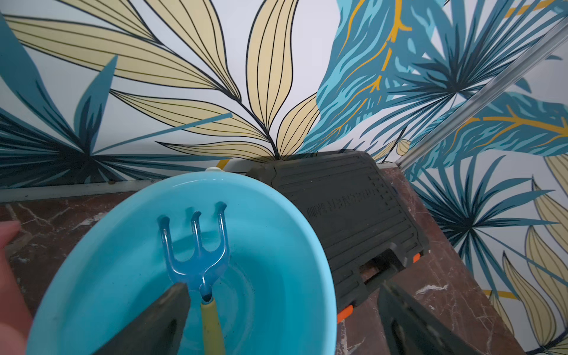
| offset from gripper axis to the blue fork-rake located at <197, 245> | left by 10.3cm and down by 8.8cm |
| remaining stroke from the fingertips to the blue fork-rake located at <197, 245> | 11.5cm |
